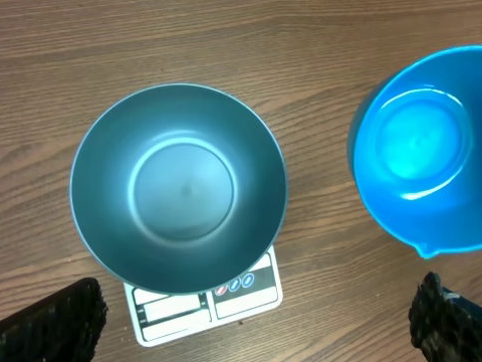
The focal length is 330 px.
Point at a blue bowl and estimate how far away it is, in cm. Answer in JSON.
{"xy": [467, 156], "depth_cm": 17.2}
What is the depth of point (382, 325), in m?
0.393
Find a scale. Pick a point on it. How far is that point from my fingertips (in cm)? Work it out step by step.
Where the fingertips would meet: pixel (260, 297), depth ≈ 9.5 cm
Scale: pixel (170, 317), depth ≈ 32.3 cm
Forward = object depth - fingertip depth = 32.3 - 9.5 = 22.8 cm
Right of the fingertips ≈ -9.2 cm
Down from the fingertips ≈ 10.1 cm
Straight-line distance = √(forward² + right² + down²) = √(22.8² + (-9.2)² + 10.1²) = 26.6 cm
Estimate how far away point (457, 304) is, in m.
0.079
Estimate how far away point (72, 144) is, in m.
0.333
